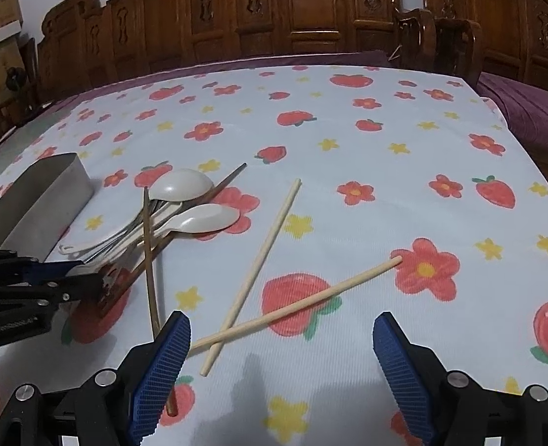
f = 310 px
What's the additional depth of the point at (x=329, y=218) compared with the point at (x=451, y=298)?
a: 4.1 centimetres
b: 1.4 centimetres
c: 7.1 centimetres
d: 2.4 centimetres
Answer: c: 7.1 centimetres
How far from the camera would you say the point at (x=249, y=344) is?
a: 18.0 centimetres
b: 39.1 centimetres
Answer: a: 18.0 centimetres
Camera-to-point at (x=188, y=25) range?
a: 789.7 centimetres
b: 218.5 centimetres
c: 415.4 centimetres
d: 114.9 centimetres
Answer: d: 114.9 centimetres
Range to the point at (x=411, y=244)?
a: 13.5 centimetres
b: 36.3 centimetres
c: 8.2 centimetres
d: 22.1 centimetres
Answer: d: 22.1 centimetres
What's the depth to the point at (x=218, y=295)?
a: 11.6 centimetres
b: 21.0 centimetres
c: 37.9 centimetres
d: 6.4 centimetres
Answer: b: 21.0 centimetres
